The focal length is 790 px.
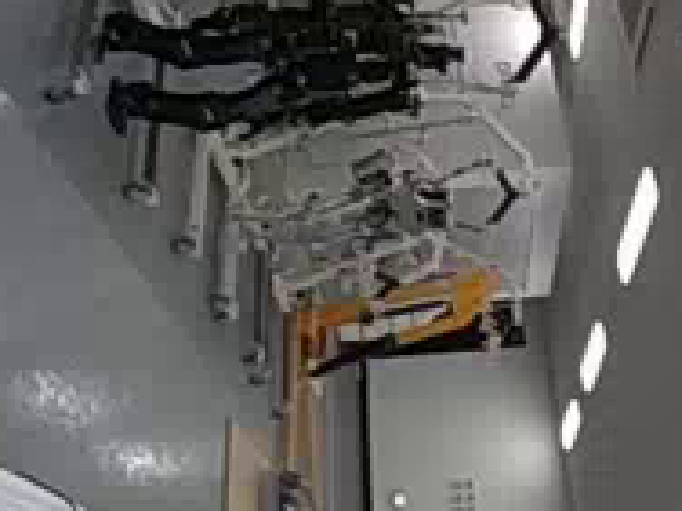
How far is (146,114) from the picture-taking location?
121.29 inches

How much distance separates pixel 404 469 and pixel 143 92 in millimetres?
6599

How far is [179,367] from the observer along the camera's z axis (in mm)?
3620

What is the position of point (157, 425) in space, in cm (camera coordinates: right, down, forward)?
(-74.6, 70.4, 328.9)

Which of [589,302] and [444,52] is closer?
[444,52]

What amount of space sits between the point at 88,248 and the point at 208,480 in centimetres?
153.3

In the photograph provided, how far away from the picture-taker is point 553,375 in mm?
8845

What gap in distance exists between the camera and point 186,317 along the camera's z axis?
3802 mm

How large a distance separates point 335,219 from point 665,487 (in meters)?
3.071

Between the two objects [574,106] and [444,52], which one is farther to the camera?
[574,106]

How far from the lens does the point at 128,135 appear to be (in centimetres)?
330.0

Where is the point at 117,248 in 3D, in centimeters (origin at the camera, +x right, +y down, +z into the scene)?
(-84.1, -2.5, 307.9)

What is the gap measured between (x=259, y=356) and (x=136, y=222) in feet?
6.092

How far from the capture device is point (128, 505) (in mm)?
2948

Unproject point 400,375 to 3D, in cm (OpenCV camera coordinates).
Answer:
(70.4, 139.5, 909.9)

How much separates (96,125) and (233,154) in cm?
130.1

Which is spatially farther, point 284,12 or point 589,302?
point 589,302

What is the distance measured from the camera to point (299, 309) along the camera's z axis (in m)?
6.277

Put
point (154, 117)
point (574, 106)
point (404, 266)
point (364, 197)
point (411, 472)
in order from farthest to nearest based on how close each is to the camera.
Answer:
point (411, 472) → point (574, 106) → point (404, 266) → point (364, 197) → point (154, 117)

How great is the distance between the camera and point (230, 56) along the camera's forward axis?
9.482 ft

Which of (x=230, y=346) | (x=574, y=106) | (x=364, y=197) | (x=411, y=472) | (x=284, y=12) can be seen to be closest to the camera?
(x=284, y=12)

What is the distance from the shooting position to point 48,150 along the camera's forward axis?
2.617 metres

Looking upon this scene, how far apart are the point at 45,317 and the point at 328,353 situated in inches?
174.36
